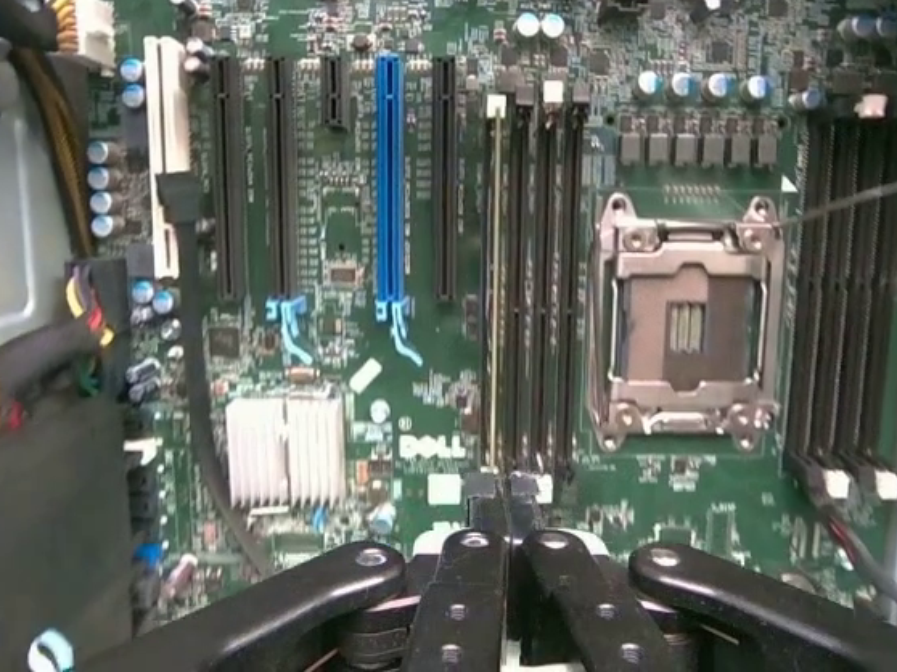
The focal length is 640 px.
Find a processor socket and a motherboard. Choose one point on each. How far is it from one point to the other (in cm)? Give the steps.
Processor socket: at (684, 301), depth ≈ 24.8 cm
Motherboard: at (505, 169), depth ≈ 24.2 cm
Gap in the image plane ≈ 8.6 cm
Depth gap = 24.8 - 24.2 = 0.6 cm
Distance = sqrt(gap in the image plane^2 + depth gap^2) = sqrt(8.6^2 + 0.6^2) = 8.6 cm
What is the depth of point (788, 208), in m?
0.25
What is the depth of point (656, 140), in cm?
23.6
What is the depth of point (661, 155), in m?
0.24
